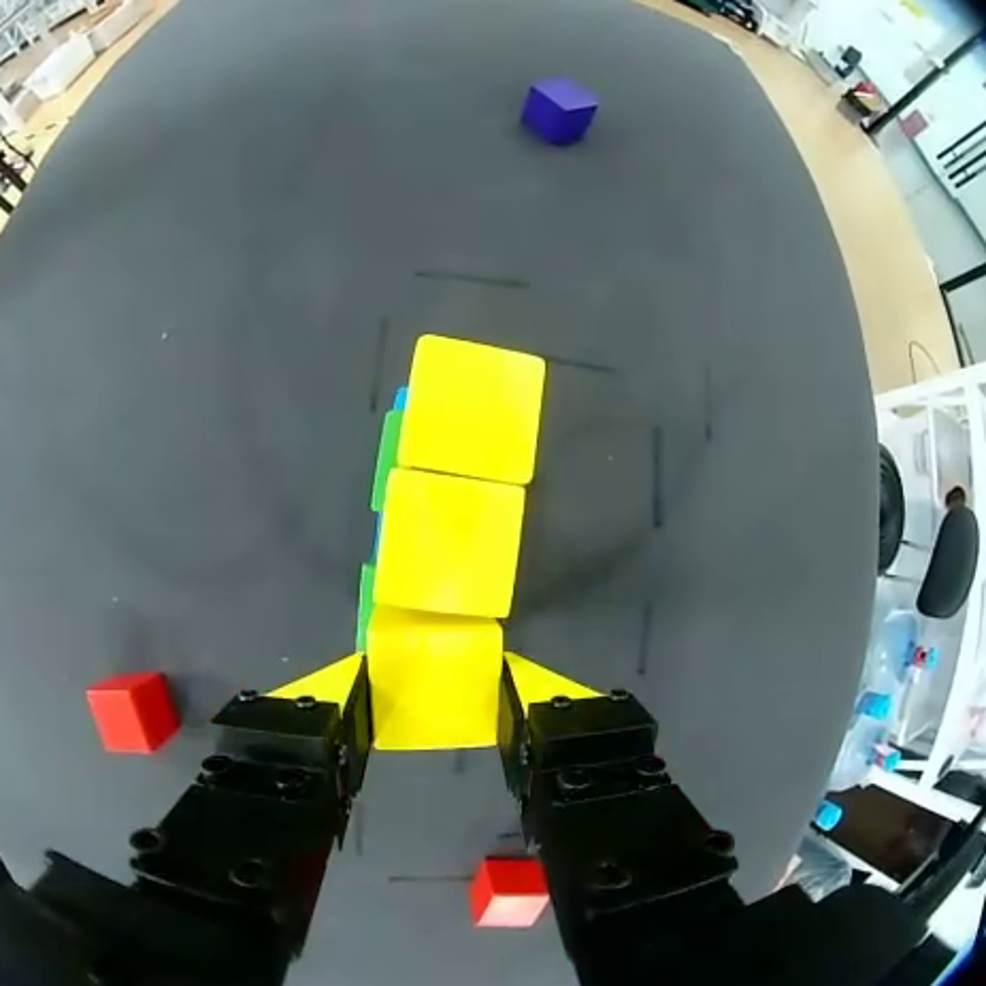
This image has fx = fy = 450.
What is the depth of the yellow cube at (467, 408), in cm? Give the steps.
Physical size ≈ 2.9 cm
Edges: (408, 399), (538, 420)
Apparent size = sqrt((538 - 408)^2 + (420 - 399)^2) = 132 px
Distance from the camera = focal length * physical size / apparent size = 450 * 2.9 / 132 = 9.9 cm
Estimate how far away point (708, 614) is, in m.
0.19
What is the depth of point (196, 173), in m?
0.18
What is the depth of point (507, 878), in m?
0.16
